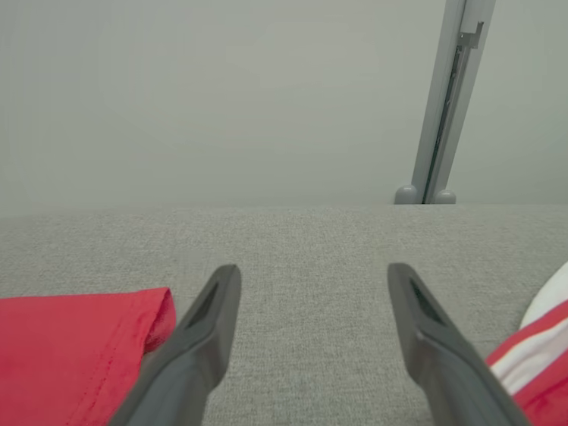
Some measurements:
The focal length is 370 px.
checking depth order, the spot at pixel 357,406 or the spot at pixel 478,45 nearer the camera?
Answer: spot at pixel 357,406
